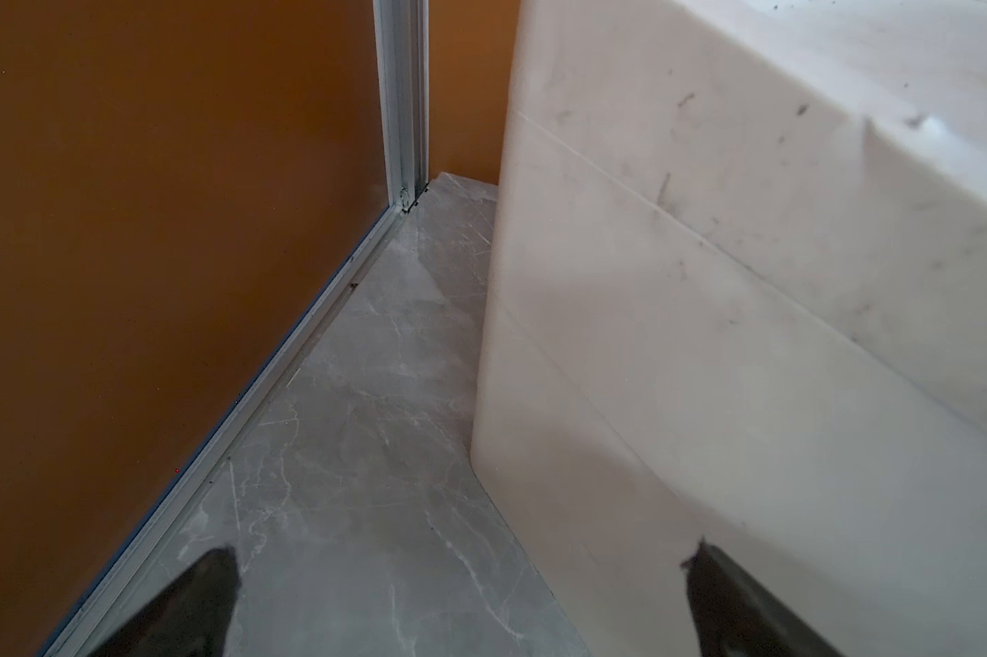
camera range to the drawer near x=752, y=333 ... 10.8 centimeters
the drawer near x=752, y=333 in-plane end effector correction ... right by 6.6 centimeters, then up by 3.4 centimeters
